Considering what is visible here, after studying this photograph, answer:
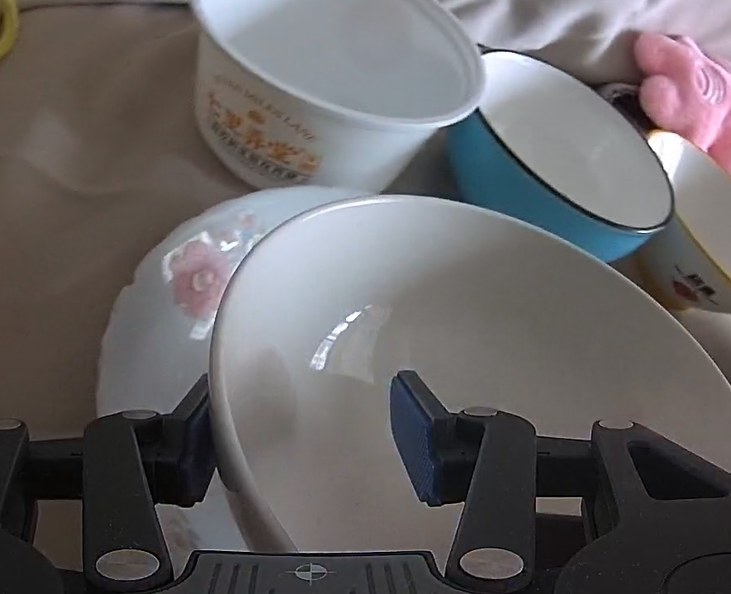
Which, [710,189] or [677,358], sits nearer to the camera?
[677,358]

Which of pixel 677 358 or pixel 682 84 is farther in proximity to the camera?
pixel 682 84

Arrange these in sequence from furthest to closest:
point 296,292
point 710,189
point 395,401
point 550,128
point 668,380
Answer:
point 710,189, point 550,128, point 668,380, point 296,292, point 395,401

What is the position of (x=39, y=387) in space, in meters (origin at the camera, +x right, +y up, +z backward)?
(-0.117, -0.035, -0.200)

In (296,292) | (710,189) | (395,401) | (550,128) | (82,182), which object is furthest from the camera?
(710,189)

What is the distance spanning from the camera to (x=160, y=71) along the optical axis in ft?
1.034

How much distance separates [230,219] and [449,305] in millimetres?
83

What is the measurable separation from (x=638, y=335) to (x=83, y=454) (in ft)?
0.563

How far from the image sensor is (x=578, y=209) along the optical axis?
0.269 meters

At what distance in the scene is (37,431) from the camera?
0.192 m

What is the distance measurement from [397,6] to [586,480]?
0.291 m

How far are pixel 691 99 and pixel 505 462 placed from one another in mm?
590

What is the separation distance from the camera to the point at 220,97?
9.82 inches

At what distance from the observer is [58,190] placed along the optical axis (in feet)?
0.814

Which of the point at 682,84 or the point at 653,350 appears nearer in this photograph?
the point at 653,350

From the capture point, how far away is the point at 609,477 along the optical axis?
81 mm

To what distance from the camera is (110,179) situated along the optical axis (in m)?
0.261

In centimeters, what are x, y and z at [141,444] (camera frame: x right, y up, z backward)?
(-3.5, -2.4, -9.3)

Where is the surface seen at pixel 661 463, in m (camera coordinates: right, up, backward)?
(0.046, -0.026, -0.085)

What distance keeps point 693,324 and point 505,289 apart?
0.262 metres

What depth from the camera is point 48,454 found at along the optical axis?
3.34 inches

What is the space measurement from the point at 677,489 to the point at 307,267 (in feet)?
0.348

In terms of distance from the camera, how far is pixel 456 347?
191 millimetres
